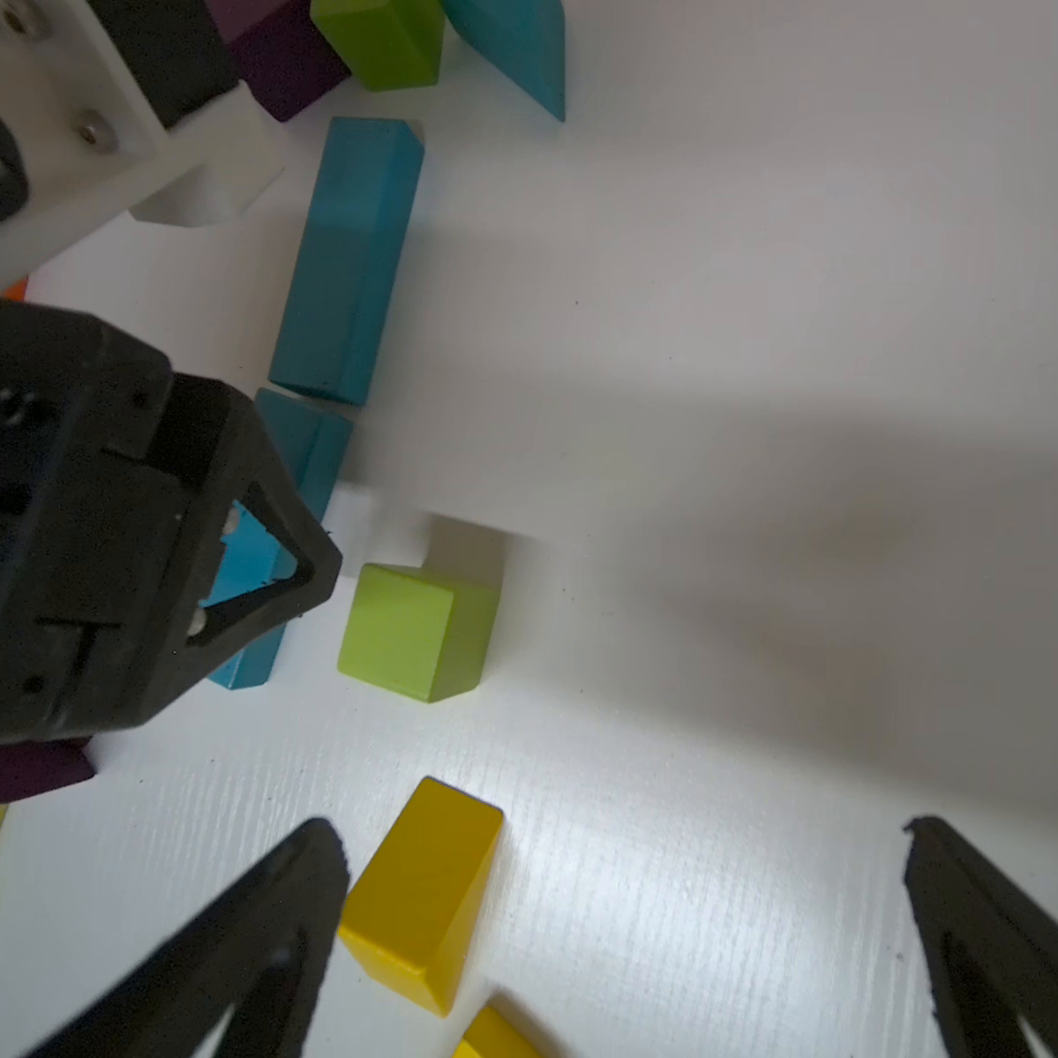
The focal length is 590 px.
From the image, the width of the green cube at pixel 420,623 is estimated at 4.0 cm.
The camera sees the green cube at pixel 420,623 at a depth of 16.4 cm.
